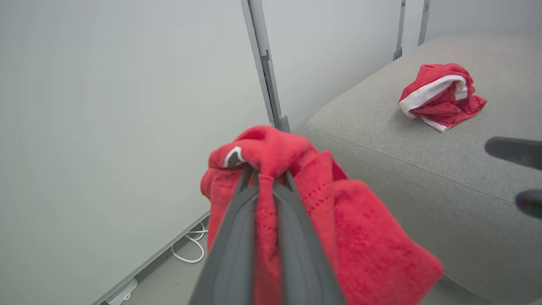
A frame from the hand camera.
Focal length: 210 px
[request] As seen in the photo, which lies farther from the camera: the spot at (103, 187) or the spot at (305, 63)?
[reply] the spot at (305, 63)
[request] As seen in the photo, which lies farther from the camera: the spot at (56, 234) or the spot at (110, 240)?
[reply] the spot at (110, 240)
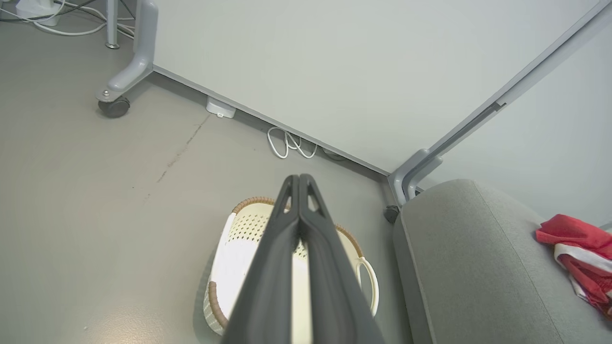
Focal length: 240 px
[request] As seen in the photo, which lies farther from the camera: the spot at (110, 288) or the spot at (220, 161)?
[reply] the spot at (220, 161)
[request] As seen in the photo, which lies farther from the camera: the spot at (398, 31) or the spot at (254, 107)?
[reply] the spot at (254, 107)
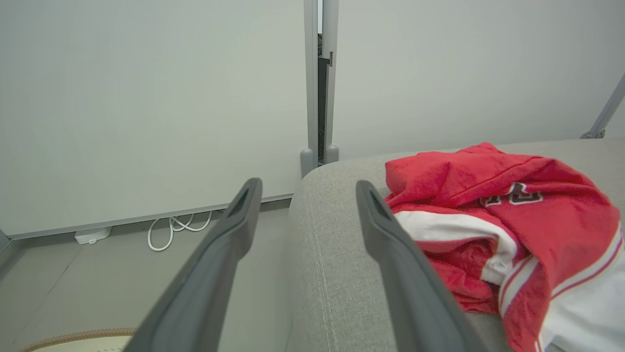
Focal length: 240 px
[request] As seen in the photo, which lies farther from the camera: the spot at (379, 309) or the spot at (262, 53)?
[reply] the spot at (262, 53)
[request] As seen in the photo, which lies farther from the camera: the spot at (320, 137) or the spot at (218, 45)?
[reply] the spot at (320, 137)
